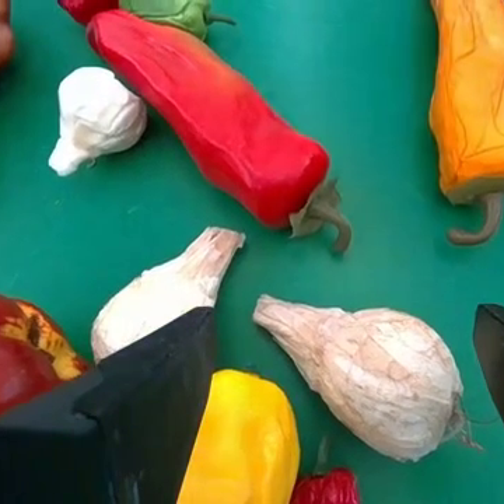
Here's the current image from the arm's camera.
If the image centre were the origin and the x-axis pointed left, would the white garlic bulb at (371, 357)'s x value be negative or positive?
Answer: negative
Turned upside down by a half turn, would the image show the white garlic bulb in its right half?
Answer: no
